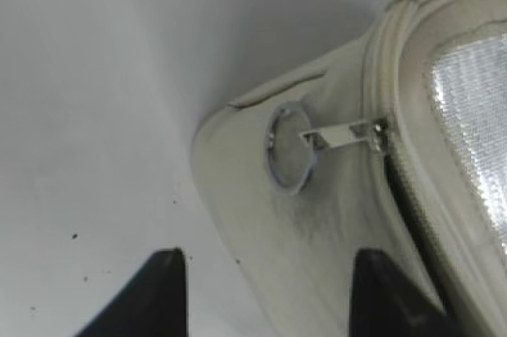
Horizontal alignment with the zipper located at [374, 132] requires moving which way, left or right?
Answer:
Right, that's it.
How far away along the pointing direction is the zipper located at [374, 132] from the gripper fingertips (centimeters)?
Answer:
Roughly 6 cm.
